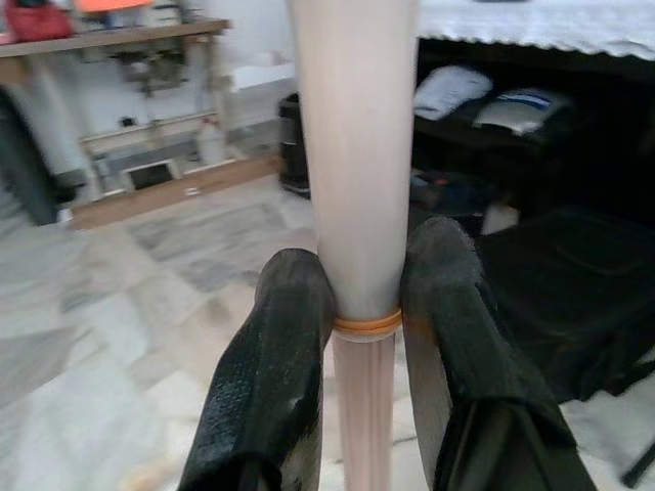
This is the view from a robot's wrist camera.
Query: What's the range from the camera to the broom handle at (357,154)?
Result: around 3.2 inches
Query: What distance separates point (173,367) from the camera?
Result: around 43.1 inches
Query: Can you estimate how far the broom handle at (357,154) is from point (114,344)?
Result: around 51.0 inches
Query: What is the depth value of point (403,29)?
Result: around 2.8 inches
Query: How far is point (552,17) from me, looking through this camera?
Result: around 39.5 inches
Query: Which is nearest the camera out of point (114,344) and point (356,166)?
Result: point (356,166)
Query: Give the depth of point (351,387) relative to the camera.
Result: around 4.8 inches
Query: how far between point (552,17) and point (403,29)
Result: around 46.6 inches
